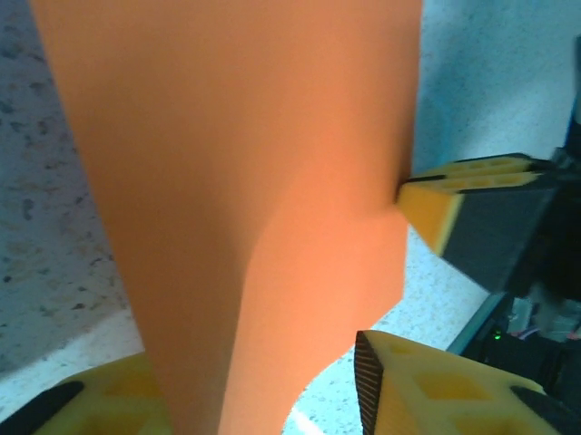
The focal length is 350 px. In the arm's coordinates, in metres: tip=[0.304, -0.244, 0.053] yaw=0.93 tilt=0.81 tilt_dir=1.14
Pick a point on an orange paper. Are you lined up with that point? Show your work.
Orange paper: pixel (241, 127)
Spot straight below the gripper: (209, 290)
Gap right in the image ~ 0.016 m
Gap up in the image ~ 0.053 m
Image right, in the arm's axes = (cos(yaw), sin(yaw)) = (cos(0.93), sin(0.93)) = (0.598, 0.802)
Image up, in the arm's axes = (-sin(yaw), cos(yaw)) = (-0.802, 0.598)
Move = gap right * image right + gap up * image up = 0.016 * (0.598, 0.802) + 0.053 * (-0.802, 0.598) = (-0.033, 0.045) m
New position = tip + move = (0.304, -0.244) + (-0.033, 0.045) = (0.271, -0.199) m
Length of the move = sqrt((-0.033)**2 + 0.045**2) = 0.056 m
Lined up (within 0.02 m)? 0.056 >= 0.02, so no
